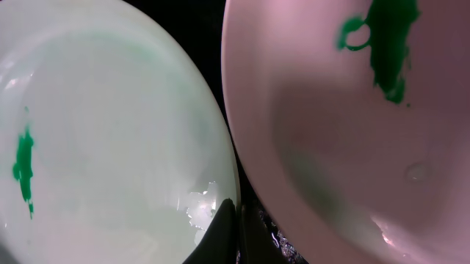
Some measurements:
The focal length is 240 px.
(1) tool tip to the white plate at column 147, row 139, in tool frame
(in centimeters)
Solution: 3.9 left, 2.2 up, 2.5 forward
